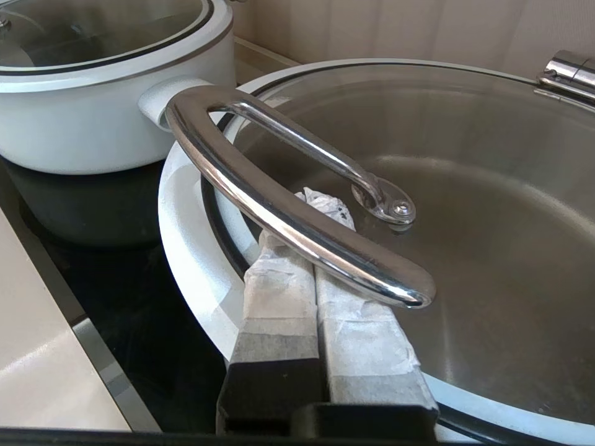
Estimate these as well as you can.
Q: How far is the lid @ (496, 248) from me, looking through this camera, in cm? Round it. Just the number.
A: 30
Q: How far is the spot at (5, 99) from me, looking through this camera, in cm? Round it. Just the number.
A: 35
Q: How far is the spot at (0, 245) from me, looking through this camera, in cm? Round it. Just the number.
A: 35
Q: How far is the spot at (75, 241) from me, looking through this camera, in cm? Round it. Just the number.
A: 35
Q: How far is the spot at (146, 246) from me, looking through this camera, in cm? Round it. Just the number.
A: 35
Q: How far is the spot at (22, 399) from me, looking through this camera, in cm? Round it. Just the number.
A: 25
